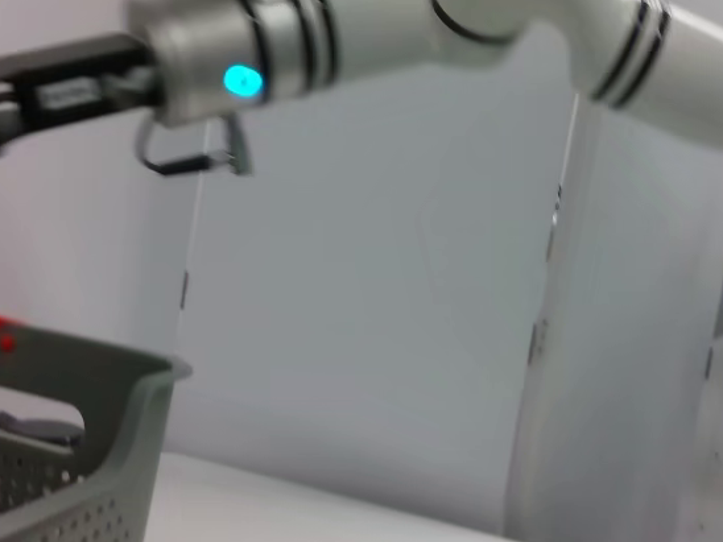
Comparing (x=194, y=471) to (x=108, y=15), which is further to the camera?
(x=194, y=471)

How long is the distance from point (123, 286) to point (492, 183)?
39.0 cm

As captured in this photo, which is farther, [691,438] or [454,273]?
[691,438]

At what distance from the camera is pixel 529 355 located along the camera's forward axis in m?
0.85

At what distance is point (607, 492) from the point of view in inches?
37.08

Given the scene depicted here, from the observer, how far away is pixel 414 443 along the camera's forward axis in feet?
2.83

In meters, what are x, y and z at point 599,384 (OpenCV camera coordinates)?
(0.268, 0.128, 0.912)

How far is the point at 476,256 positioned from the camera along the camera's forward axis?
0.85 metres

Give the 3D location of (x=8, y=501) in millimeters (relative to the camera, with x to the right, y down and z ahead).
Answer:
(-192, 126, 436)

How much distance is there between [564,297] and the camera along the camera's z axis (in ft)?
2.83

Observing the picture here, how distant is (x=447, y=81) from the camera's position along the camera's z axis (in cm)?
84.9

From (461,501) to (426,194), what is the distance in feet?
1.08

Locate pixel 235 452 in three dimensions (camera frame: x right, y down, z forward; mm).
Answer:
(-142, 206, 901)

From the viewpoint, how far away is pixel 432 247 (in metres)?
0.86

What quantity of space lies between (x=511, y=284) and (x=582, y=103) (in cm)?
20.0

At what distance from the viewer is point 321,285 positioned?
0.88 meters

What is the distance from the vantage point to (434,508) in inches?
33.85

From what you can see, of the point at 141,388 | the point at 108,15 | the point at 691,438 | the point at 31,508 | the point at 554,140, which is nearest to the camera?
the point at 31,508

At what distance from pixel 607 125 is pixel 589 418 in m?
0.32

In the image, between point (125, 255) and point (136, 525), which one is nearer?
point (136, 525)

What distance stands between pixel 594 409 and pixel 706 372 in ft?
0.74

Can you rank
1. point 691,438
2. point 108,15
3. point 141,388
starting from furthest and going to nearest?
point 691,438 > point 108,15 > point 141,388

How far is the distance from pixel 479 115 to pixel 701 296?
1.272 feet
